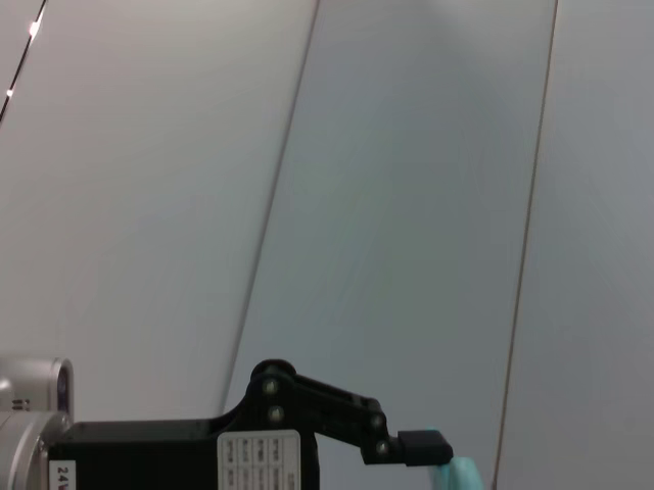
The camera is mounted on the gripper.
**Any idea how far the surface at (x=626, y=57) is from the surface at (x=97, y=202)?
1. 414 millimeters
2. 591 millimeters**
2.

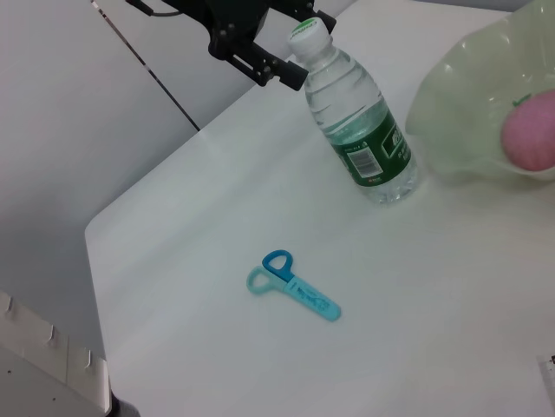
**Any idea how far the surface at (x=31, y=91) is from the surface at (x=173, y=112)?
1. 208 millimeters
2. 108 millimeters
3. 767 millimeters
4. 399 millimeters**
1.

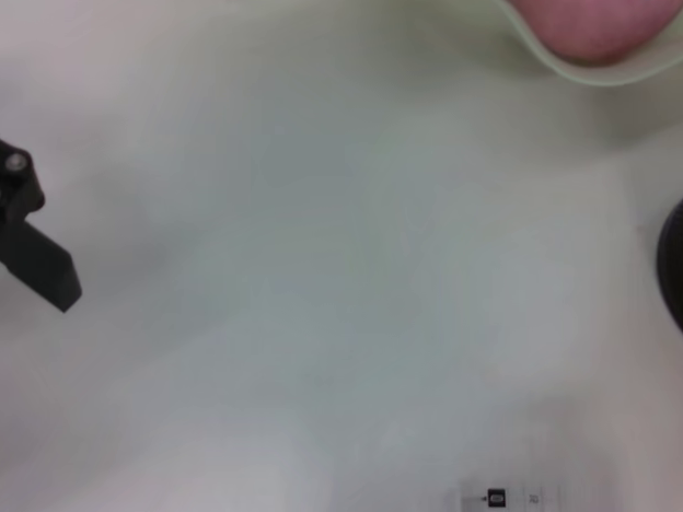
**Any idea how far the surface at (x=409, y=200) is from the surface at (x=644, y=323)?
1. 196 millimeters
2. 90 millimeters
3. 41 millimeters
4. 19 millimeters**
2.

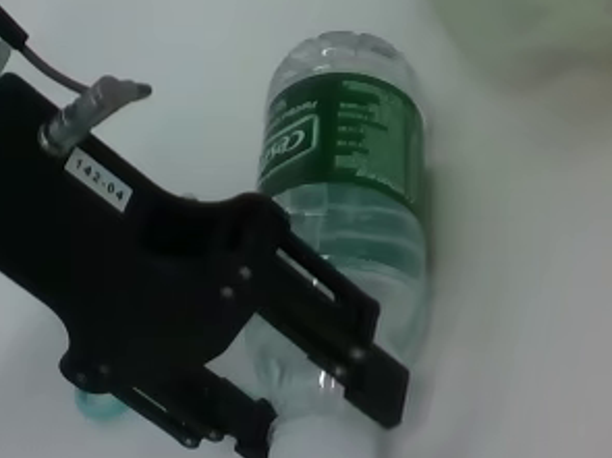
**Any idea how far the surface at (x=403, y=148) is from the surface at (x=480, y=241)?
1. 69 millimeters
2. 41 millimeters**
2.

